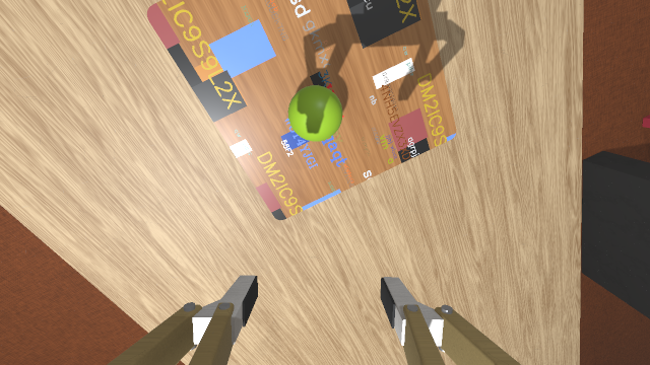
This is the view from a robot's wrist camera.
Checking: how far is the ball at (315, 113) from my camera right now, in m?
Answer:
0.261
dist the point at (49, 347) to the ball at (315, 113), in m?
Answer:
1.852
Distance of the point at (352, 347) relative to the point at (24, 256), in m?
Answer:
1.388
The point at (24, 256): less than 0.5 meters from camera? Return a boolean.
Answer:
false
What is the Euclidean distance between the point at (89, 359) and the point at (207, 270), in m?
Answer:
1.591
